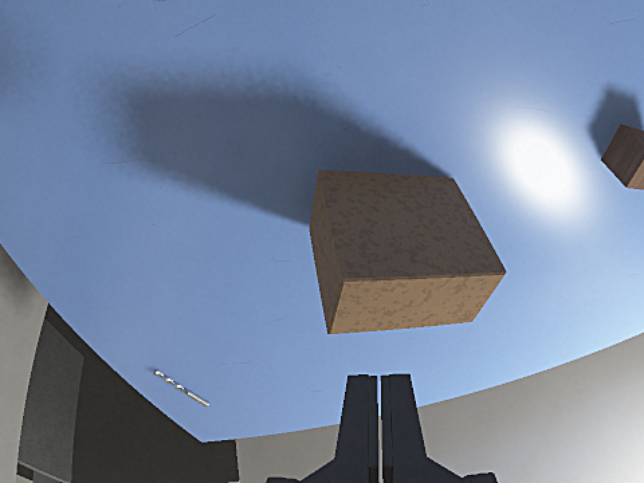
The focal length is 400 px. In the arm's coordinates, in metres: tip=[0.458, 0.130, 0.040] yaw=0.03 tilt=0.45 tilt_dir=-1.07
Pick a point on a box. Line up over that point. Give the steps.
Box: pixel (399, 252)
Going straight down, the gripper lands at: (357, 309)
Offset right in the picture ≈ 0.018 m
Offset up in the picture ≈ 0.013 m
Picture right, in the arm's axes = (cos(yaw), sin(yaw)) = (cos(0.03), sin(0.03)) = (1.000, 0.030)
Picture up, in the arm's axes = (-sin(yaw), cos(yaw)) = (-0.030, 1.000)
Move = offset right * picture right + offset up * picture up = 0.018 * (1.000, 0.030) + 0.013 * (-0.030, 1.000) = (0.018, 0.014) m
New position = tip + move = (0.458, 0.130) + (0.018, 0.014) = (0.476, 0.144) m
Distance to move = sqrt(0.018^2 + 0.014^2) = 0.023 m
Lined up already (within 0.02 m)? 0.023 >= 0.02, so no
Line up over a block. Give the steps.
Block: pixel (635, 158)
Going straight down, the gripper lands at: (357, 309)
Offset right in the picture ≈ 0.159 m
Offset up in the picture ≈ 0.017 m
Picture right, in the arm's axes = (cos(yaw), sin(yaw)) = (cos(0.03), sin(0.03)) = (1.000, 0.030)
Picture up, in the arm's axes = (-sin(yaw), cos(yaw)) = (-0.030, 1.000)
Move = offset right * picture right + offset up * picture up = 0.159 * (1.000, 0.030) + 0.017 * (-0.030, 1.000) = (0.158, 0.022) m
New position = tip + move = (0.458, 0.130) + (0.158, 0.022) = (0.616, 0.152) m
Distance to move = sqrt(0.158^2 + 0.022^2) = 0.160 m
Lined up already (within 0.02 m)? 0.160 >= 0.02, so no
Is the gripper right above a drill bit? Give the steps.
Drill bit: pixel (184, 389)
Going straight down, the gripper lands at: (357, 309)
Offset right in the picture ≈ -0.139 m
Offset up in the picture ≈ -0.164 m
Picture right, in the arm's axes = (cos(yaw), sin(yaw)) = (cos(0.03), sin(0.03)) = (1.000, 0.030)
Picture up, in the arm's axes = (-sin(yaw), cos(yaw)) = (-0.030, 1.000)
Move = offset right * picture right + offset up * picture up = -0.139 * (1.000, 0.030) + (-0.164) * (-0.030, 1.000) = (-0.134, -0.168) m
New position = tip + move = (0.458, 0.130) + (-0.134, -0.168) = (0.324, -0.038) m
Distance to move = sqrt((-0.134)^2 + (-0.168)^2) = 0.215 m
Lined up (within 0.02 m)? 0.215 >= 0.02, so no
